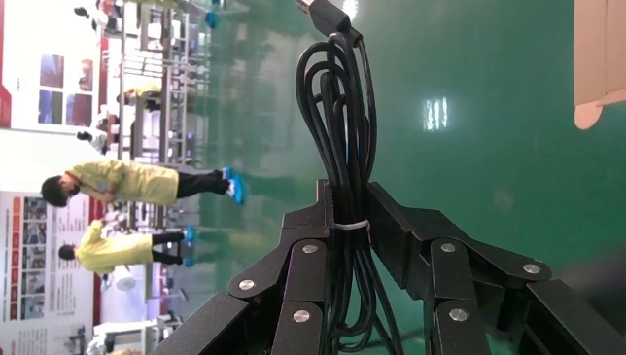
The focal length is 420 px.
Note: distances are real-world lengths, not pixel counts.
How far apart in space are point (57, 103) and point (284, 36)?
158.01 inches

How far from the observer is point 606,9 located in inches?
18.83

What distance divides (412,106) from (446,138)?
12.1cm

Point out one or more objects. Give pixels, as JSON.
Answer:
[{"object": "flat plug", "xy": [323, 9]}, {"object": "thin coiled cord", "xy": [342, 112]}]

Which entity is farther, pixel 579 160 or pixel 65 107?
pixel 65 107

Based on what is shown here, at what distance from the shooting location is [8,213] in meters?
4.597

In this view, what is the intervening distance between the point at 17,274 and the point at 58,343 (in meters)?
0.927

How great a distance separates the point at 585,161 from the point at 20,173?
5.375 meters

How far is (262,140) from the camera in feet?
5.361

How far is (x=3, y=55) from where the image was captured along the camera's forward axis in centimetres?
435.7

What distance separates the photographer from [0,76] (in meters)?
4.354

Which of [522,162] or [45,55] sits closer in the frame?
[522,162]

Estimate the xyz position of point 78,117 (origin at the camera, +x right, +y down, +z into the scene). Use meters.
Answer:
(-2.517, -0.646, 4.582)

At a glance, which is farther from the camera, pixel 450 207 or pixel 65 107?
pixel 65 107

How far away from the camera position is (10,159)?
14.927 feet

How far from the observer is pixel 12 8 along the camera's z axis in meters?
4.374

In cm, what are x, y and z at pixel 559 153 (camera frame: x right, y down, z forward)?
(31.0, -3.1, 52.3)

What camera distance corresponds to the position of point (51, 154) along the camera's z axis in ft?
15.301
